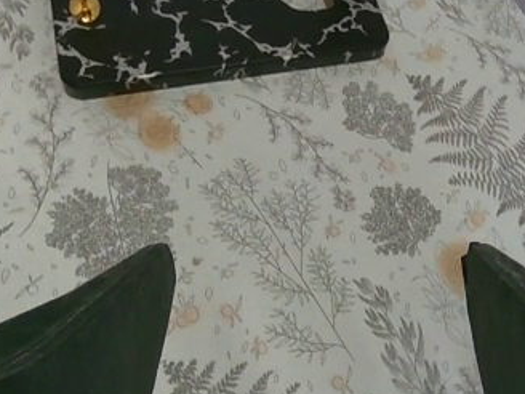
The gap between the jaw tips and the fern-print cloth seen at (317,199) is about 32.4 cm.
